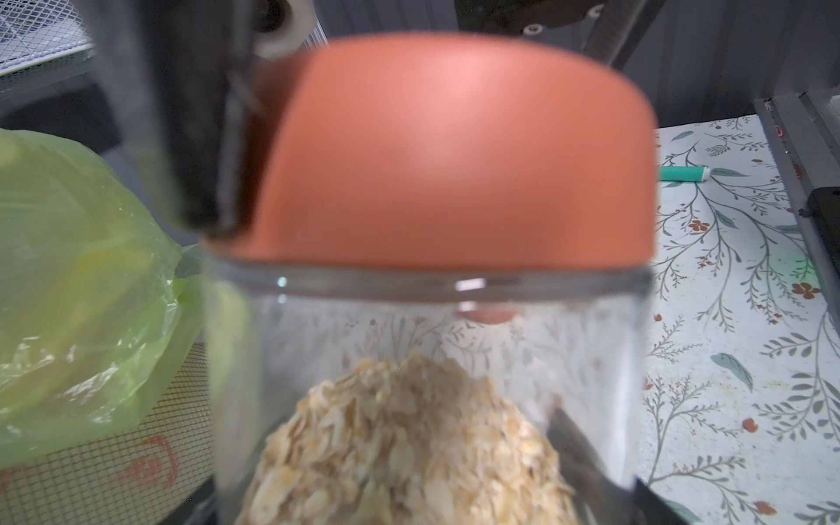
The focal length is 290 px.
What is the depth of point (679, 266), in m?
0.285
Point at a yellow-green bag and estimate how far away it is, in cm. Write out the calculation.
Location: (100, 316)
Opposite edges: (100, 158), (100, 437)
Span in pixels = 437 − 158 = 279 px
Real span ≈ 15.5 cm
Depth = focal length × real span / span in pixels = 290 × 15.5 / 279 = 16.1 cm
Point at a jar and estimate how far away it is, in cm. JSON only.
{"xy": [468, 407], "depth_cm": 5.2}
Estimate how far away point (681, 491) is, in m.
0.183
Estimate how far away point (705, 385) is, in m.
0.216
